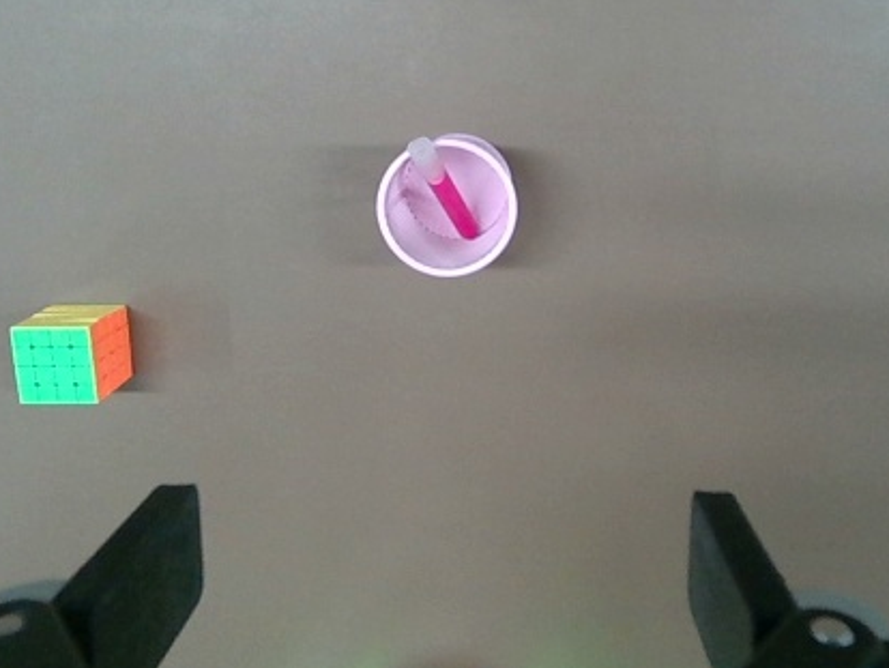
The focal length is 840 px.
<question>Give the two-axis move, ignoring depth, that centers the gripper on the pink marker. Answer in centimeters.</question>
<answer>Left 3.9 cm, up 8.0 cm</answer>
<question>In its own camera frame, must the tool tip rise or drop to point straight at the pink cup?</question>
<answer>Up</answer>
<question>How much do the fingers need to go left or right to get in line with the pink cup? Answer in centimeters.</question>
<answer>Left 4.5 cm</answer>
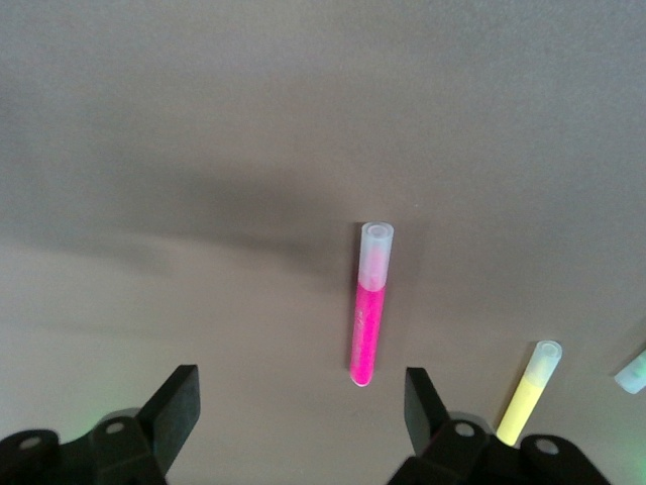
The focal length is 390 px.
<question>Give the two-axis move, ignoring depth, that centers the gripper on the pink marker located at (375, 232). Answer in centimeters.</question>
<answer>Right 3.6 cm, up 6.6 cm</answer>
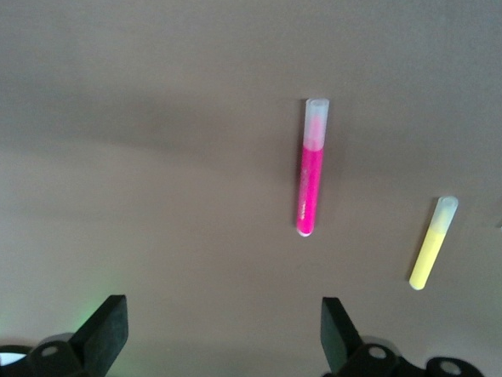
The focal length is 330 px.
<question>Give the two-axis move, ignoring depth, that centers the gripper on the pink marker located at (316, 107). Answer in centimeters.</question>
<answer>Right 6.0 cm, up 11.5 cm</answer>
